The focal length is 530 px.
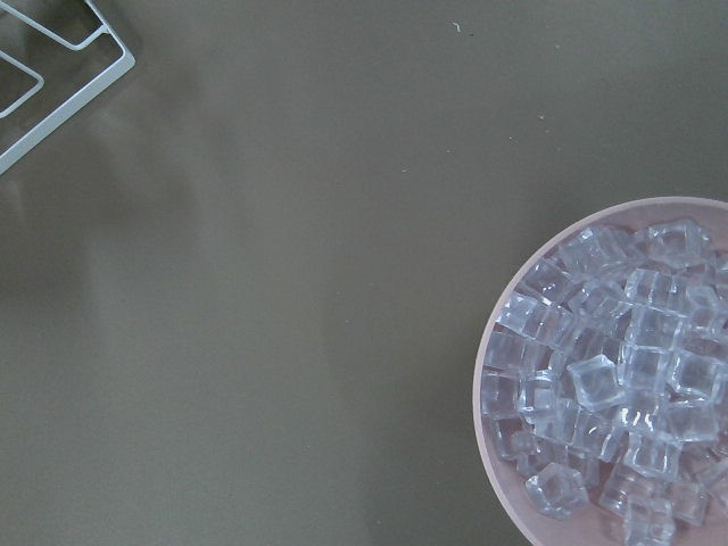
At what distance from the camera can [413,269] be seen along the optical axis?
358mm

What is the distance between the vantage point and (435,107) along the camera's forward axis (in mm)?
361

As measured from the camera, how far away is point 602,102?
1.171 ft

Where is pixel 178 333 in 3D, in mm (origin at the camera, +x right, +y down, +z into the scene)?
(-128, 40, 363)

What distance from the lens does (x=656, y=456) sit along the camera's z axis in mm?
295

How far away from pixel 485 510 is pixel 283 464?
0.452ft

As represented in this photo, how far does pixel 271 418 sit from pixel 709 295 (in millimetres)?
275

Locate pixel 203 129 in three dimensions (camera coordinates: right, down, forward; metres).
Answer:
(-0.112, -0.102, 0.367)

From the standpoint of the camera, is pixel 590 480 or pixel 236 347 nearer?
pixel 590 480

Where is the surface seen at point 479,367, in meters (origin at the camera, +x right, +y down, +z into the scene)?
(0.056, 0.045, 0.259)

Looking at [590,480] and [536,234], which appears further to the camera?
[536,234]

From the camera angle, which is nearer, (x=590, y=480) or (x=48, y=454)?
(x=590, y=480)

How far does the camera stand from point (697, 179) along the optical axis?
353mm

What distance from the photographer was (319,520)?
355 millimetres

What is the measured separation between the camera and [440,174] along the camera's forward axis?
0.360m

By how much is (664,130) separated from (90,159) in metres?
0.394

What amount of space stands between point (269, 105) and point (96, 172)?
13.0cm

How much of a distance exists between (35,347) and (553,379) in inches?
13.40

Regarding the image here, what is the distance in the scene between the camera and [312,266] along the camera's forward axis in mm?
361

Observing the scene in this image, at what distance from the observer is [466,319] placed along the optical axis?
356mm

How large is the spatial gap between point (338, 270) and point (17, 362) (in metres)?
0.232
